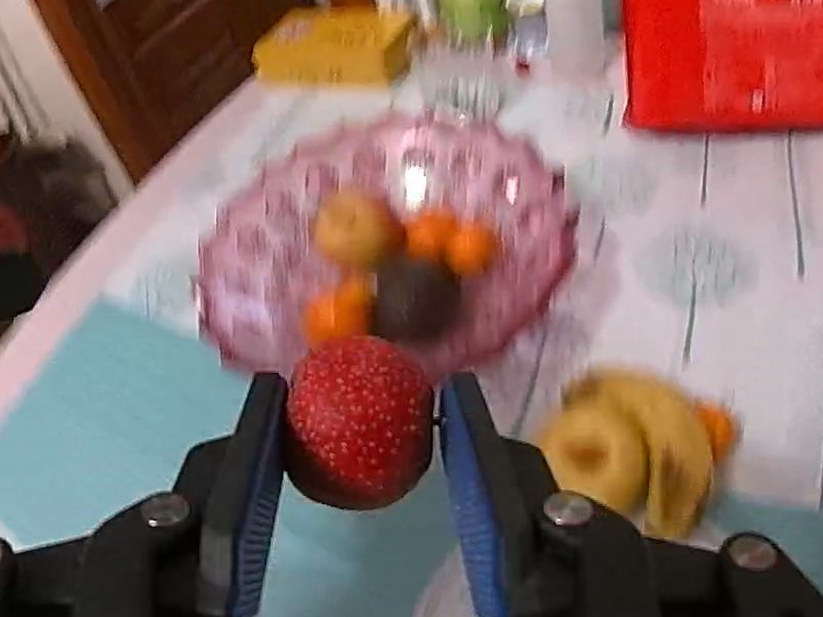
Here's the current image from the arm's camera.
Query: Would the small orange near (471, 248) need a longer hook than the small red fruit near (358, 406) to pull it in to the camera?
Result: Yes
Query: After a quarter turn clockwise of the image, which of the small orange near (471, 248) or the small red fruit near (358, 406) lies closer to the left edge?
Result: The small red fruit
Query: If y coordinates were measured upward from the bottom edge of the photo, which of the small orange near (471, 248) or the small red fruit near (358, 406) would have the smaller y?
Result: The small red fruit
